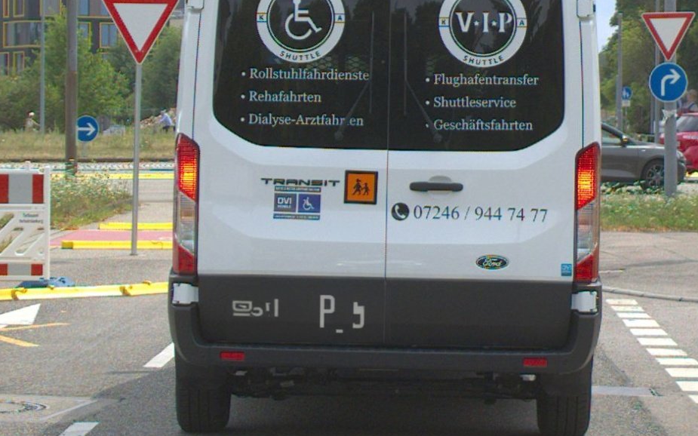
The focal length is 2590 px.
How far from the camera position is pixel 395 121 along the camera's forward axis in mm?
11182

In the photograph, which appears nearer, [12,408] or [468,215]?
[468,215]

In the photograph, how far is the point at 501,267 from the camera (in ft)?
36.6

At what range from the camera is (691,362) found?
17.0m

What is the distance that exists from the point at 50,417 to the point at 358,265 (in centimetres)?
276

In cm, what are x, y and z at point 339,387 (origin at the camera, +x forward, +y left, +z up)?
(1213, 5, -79)

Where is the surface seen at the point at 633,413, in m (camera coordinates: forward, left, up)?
(13.93, -1.53, -1.05)

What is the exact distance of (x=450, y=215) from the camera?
1118cm

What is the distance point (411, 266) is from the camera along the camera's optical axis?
36.6 ft

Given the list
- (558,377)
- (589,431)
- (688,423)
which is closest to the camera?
(558,377)

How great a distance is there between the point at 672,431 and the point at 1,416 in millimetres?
3486

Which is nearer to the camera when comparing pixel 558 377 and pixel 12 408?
pixel 558 377

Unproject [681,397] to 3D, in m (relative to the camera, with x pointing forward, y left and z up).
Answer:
(14.98, -1.93, -1.03)

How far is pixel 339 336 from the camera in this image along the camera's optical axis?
1120 cm

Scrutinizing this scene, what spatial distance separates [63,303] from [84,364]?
16.8ft

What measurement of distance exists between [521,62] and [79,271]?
1414cm

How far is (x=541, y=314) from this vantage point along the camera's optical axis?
440 inches

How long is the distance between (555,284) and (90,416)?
11.0ft

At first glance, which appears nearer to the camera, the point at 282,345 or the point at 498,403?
the point at 282,345

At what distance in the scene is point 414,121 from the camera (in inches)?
442

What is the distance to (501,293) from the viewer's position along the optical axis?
11179 millimetres

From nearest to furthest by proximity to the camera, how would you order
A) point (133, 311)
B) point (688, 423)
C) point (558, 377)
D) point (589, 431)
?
1. point (558, 377)
2. point (589, 431)
3. point (688, 423)
4. point (133, 311)

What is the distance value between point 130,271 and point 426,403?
42.5 ft
